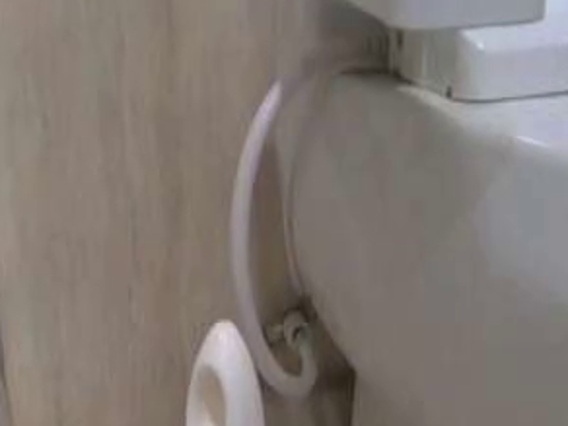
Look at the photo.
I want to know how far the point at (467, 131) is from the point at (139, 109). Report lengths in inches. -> 16.2 in
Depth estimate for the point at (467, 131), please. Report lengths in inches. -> 14.7 in
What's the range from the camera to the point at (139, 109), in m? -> 0.689 m
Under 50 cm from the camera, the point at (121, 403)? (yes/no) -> no
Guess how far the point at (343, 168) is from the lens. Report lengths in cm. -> 49.5 cm
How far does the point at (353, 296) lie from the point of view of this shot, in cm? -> 49.1 cm
